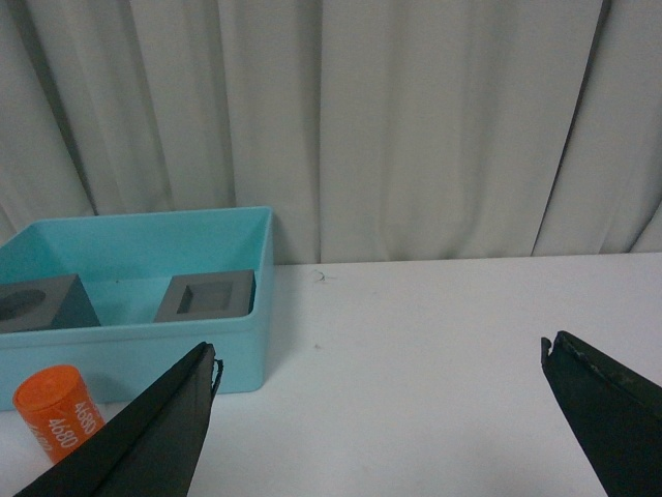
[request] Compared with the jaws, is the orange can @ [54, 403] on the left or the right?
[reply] left
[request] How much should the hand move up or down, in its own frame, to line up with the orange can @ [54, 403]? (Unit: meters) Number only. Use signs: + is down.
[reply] 0.183
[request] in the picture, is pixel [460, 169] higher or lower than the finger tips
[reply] higher
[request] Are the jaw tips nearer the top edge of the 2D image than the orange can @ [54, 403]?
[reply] yes
